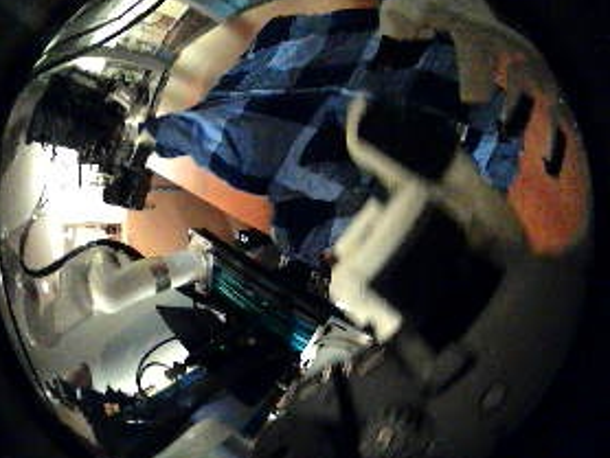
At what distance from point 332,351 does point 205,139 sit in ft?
1.365

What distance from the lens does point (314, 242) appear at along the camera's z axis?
0.224 metres

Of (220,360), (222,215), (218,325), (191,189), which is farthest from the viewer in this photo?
(222,215)

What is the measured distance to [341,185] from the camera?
18.1 centimetres

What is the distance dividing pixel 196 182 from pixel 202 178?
0.100 feet

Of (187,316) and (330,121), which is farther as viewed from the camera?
(187,316)

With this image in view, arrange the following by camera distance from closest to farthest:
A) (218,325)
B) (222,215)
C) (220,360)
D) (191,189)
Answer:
1. (220,360)
2. (191,189)
3. (218,325)
4. (222,215)

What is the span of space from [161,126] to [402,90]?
30.4cm

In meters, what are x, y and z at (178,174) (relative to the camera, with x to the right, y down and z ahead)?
(-0.354, -0.155, 0.374)

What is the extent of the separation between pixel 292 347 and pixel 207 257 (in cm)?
33.1

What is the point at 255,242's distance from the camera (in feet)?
1.504

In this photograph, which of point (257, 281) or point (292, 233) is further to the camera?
point (257, 281)

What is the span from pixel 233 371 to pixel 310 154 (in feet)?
1.460

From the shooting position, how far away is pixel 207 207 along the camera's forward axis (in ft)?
4.727

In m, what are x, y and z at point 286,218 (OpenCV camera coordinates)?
(-0.026, -0.015, 0.230)

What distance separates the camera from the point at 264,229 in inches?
10.62

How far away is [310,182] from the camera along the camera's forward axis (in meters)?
0.189

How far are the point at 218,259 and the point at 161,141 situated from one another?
0.328 m

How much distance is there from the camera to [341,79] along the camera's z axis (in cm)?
15.5

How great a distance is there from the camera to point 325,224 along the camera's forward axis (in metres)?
0.210

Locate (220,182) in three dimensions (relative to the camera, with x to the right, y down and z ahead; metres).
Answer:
(-0.170, -0.093, 0.302)

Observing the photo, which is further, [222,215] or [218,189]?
[222,215]

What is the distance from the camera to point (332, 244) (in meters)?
0.211
